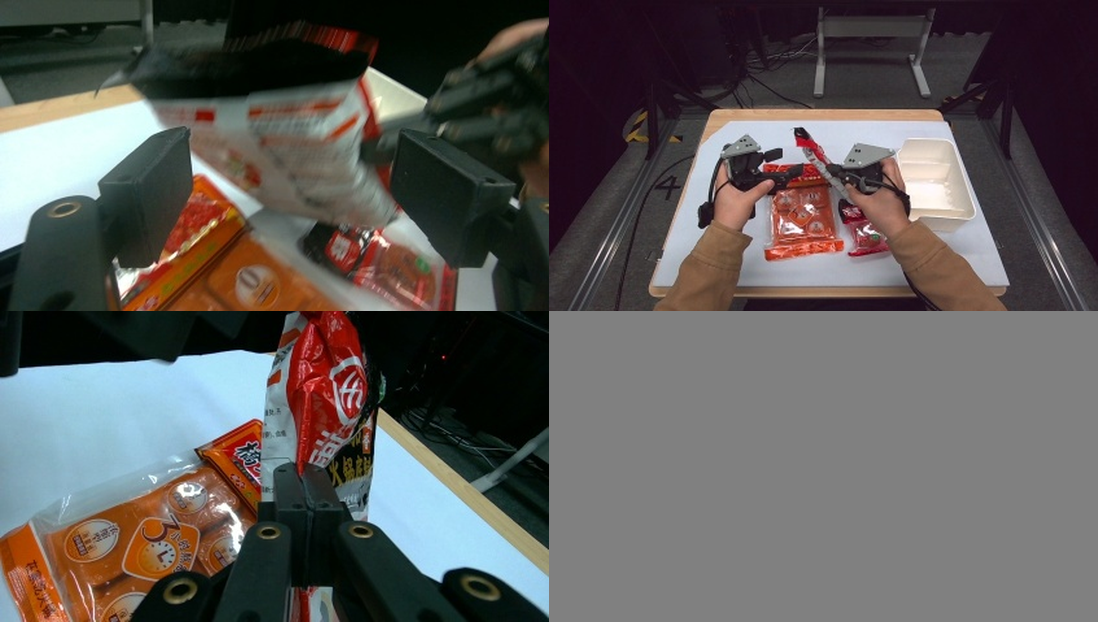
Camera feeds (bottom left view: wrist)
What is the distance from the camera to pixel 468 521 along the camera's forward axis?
34.1 cm

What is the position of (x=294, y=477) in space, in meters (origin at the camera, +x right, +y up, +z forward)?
(0.007, -0.004, 0.099)

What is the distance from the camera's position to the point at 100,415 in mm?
328

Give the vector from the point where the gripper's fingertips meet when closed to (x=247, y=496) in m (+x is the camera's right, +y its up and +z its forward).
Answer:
(-0.035, -0.024, 0.167)

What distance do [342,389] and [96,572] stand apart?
205 millimetres

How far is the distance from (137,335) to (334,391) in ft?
0.23

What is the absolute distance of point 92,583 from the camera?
19.3 centimetres

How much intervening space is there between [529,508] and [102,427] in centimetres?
189.2

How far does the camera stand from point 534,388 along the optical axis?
1.53 m

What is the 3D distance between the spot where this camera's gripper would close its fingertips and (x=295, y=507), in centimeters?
3.3

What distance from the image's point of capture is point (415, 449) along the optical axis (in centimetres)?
43.7

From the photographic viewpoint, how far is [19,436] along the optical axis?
28.6 centimetres

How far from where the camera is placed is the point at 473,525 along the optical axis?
338 millimetres

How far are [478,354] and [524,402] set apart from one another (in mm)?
670

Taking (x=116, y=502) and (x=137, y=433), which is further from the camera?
(x=137, y=433)

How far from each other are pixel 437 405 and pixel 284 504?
5.322 feet

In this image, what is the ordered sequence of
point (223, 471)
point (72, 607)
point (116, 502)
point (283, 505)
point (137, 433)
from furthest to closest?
point (137, 433) → point (223, 471) → point (116, 502) → point (72, 607) → point (283, 505)

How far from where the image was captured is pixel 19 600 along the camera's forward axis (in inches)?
7.58

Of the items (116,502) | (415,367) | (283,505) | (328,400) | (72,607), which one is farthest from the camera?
(415,367)

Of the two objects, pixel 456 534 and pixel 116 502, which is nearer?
pixel 116 502

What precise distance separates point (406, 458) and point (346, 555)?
14.72 inches

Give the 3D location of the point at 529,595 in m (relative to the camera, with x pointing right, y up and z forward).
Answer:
(0.264, -0.133, 0.289)

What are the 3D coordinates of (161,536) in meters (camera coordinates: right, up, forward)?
(-0.091, -0.057, 0.225)

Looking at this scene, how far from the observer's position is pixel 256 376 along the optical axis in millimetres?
457

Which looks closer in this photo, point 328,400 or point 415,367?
point 328,400

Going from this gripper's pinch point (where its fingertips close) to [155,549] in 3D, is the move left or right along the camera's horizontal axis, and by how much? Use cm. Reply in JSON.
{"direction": "left", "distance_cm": 10.1}

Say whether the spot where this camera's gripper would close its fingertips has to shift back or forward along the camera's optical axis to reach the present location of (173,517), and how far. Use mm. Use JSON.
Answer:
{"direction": "forward", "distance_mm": 127}
